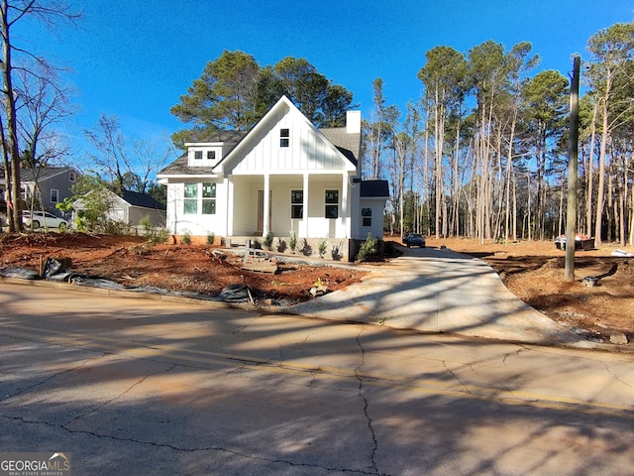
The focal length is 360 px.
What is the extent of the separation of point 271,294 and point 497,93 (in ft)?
120

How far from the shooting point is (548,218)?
61406mm

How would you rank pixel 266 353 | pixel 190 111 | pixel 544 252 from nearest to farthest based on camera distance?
pixel 266 353, pixel 544 252, pixel 190 111

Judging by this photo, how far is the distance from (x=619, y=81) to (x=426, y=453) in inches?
1467

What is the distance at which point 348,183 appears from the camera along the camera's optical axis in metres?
16.5

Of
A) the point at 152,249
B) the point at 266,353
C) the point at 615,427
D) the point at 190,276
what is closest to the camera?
the point at 615,427

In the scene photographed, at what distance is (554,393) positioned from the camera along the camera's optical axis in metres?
4.27

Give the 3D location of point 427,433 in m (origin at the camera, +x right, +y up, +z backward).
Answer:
(0.96, -1.71, -3.10)

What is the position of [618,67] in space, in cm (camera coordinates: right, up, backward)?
(2277, 1282, -2683)

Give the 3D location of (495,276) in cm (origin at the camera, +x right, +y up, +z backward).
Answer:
(630, -134, -1253)

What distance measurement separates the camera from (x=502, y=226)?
57625 millimetres

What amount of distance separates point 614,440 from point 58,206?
2606 cm

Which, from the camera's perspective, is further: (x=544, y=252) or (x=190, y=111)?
(x=190, y=111)

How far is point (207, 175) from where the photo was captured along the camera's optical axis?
18.0 meters

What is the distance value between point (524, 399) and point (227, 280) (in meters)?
7.60

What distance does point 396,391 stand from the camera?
13.3 ft

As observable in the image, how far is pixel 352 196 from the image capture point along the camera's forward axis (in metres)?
19.0

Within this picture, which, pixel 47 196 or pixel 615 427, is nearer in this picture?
pixel 615 427

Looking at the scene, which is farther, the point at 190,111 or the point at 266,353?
the point at 190,111

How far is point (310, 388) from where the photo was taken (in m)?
3.99

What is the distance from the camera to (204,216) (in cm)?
1817

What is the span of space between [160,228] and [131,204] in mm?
18573

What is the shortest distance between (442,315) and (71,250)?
13160mm
